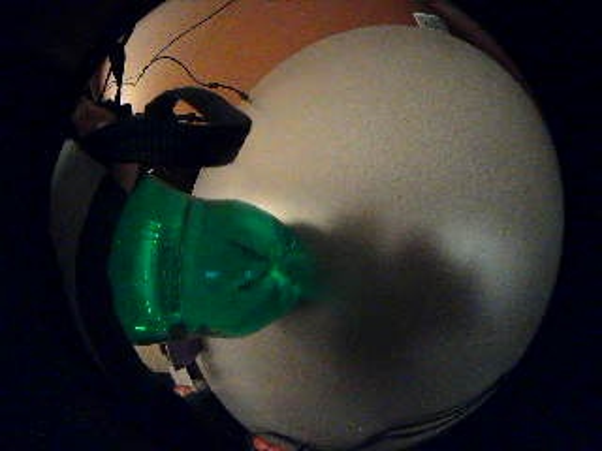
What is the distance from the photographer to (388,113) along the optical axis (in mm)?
79

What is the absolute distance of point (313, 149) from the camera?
11.7cm

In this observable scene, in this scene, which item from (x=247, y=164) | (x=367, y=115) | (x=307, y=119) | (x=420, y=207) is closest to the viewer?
(x=420, y=207)

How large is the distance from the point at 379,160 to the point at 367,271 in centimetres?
7.0

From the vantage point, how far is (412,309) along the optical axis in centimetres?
5.5

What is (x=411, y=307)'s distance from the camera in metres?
0.06

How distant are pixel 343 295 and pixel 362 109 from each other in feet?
0.46

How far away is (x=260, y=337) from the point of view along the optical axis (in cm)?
11.9

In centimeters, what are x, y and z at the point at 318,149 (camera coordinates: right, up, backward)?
(1.1, 5.7, -11.3)

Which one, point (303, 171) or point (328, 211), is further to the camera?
point (303, 171)

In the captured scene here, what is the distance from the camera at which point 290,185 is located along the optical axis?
128 mm

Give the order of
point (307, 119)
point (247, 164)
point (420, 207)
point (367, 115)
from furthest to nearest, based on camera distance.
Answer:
point (247, 164) → point (307, 119) → point (367, 115) → point (420, 207)

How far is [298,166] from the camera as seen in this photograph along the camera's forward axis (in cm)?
12.5

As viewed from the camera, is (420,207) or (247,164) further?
(247,164)

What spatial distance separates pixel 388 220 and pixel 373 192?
0.064 feet

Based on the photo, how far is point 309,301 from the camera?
9.7 cm

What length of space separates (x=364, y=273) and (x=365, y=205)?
41 millimetres

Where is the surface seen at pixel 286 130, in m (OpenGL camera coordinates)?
(-0.022, 0.102, -0.150)

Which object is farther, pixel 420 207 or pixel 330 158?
pixel 330 158

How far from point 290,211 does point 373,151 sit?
0.260 ft

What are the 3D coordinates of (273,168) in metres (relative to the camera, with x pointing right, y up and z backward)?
(-0.035, 0.054, -0.151)

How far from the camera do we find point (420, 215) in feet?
0.21

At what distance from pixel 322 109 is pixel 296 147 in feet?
0.15
